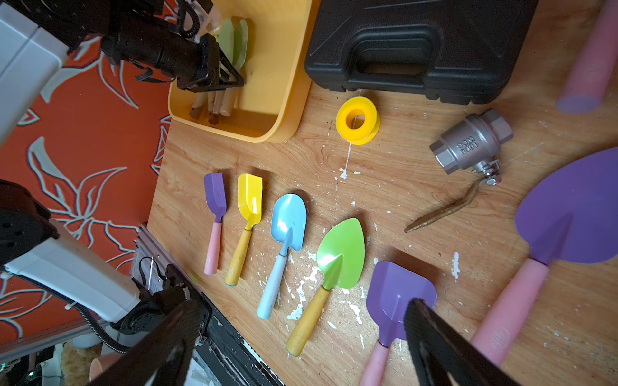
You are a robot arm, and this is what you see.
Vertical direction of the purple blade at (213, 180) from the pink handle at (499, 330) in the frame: up
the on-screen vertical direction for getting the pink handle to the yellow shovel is up
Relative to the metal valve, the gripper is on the left.
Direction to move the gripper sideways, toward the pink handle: right.
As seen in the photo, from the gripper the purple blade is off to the left.
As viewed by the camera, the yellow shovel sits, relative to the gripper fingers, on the left.
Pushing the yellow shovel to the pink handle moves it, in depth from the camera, closer
